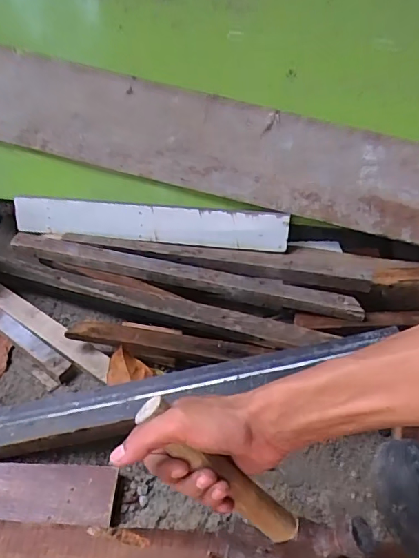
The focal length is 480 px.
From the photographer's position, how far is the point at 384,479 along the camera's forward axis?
1.495 ft

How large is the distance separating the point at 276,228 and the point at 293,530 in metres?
0.539

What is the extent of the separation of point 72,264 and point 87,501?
394mm

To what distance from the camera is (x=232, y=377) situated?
586 mm

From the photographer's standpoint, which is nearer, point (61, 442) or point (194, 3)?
point (61, 442)

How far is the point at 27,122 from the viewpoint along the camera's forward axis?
2.740 ft

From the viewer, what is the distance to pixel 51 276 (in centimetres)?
78.6

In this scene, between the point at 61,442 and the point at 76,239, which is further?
the point at 76,239

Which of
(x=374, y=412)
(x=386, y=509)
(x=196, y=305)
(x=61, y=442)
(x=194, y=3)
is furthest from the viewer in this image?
(x=194, y=3)

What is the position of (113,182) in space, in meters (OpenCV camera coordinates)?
(-0.177, -0.178, 0.883)

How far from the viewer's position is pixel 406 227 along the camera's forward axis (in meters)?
0.827

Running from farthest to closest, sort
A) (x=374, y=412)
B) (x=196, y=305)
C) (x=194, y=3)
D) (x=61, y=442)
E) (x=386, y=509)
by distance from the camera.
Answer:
(x=194, y=3) > (x=196, y=305) > (x=61, y=442) > (x=386, y=509) > (x=374, y=412)

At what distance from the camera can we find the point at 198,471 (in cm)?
35.4

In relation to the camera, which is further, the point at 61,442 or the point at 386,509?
the point at 61,442

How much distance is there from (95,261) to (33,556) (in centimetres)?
44.6

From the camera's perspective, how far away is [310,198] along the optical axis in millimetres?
840

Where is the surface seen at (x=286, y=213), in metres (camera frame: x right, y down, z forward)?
(0.134, -0.114, 0.838)

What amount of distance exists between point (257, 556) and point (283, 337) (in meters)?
0.298

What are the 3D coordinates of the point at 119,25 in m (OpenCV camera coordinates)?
(-0.171, -0.479, 0.920)

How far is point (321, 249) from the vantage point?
2.837ft

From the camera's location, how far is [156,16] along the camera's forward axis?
85.0 centimetres

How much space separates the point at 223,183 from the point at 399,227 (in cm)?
31.1

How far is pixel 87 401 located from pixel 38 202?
423 millimetres
